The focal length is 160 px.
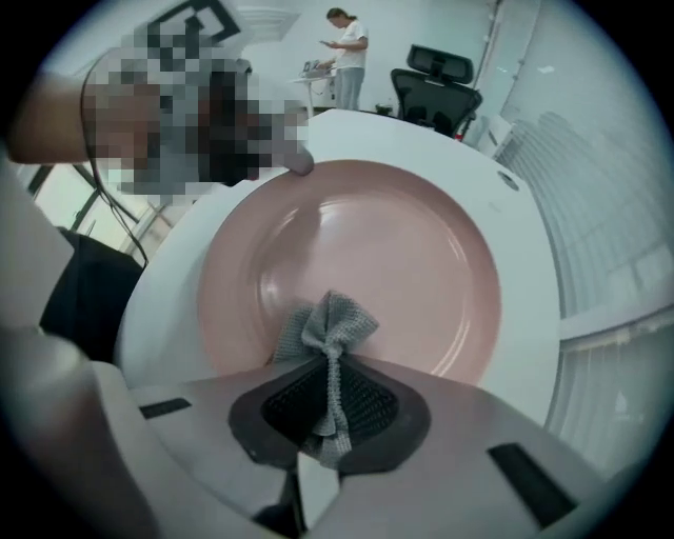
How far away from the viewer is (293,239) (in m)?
0.157

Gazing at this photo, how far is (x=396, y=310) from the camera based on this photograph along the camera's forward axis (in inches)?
5.00

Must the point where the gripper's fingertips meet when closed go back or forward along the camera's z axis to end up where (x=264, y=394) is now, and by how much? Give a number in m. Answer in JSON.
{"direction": "back", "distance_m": 0.049}

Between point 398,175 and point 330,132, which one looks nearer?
point 398,175

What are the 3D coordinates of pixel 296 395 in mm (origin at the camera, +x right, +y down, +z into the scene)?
(-20, 62, 69)

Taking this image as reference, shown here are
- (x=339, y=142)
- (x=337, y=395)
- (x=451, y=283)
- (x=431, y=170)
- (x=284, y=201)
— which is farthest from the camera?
(x=339, y=142)

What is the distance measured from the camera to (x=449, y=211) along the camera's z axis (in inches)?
5.76

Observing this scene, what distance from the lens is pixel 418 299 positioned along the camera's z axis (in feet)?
0.423

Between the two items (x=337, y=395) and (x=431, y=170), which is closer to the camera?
(x=337, y=395)

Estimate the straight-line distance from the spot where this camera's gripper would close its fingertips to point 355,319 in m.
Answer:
0.029

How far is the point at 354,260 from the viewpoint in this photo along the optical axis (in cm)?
14.8

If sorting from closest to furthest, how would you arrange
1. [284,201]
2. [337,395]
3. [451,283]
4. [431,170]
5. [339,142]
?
[337,395] → [451,283] → [284,201] → [431,170] → [339,142]

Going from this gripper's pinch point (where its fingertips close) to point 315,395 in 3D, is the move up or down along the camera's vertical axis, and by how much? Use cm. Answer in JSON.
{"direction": "down", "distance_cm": 2.2}

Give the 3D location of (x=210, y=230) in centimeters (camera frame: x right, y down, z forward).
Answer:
(-17.2, -5.9, 18.0)

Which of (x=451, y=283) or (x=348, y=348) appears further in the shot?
(x=451, y=283)

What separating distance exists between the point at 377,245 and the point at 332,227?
0.049 metres

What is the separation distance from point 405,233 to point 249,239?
0.162 meters

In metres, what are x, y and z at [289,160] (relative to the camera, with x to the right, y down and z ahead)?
(-0.044, -0.105, 0.127)

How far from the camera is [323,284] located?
0.139 m

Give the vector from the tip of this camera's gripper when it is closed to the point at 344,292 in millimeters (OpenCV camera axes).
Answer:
(14, -37, 30)

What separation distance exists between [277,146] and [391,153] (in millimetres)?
208

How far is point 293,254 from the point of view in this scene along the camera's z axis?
0.499 feet

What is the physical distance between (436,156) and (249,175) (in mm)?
308

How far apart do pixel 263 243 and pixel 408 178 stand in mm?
173

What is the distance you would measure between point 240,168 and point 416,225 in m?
0.193

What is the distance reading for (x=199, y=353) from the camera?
0.412 ft

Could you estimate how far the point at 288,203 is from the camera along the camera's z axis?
0.521 ft
